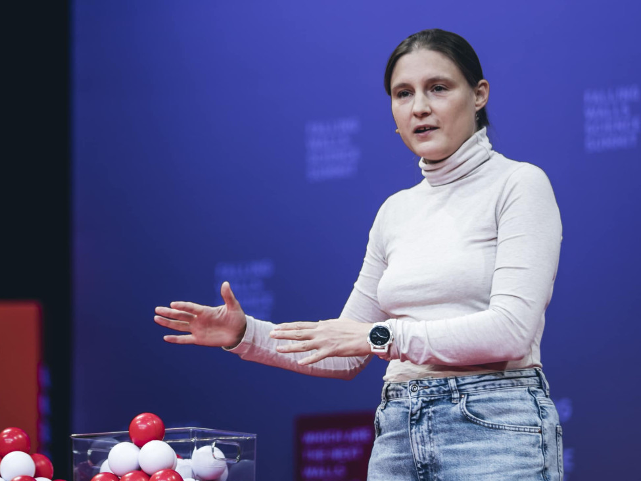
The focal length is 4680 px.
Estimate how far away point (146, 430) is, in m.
8.70
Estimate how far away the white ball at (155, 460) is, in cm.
859.1
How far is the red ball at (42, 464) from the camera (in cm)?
873.3
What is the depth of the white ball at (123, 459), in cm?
861.5
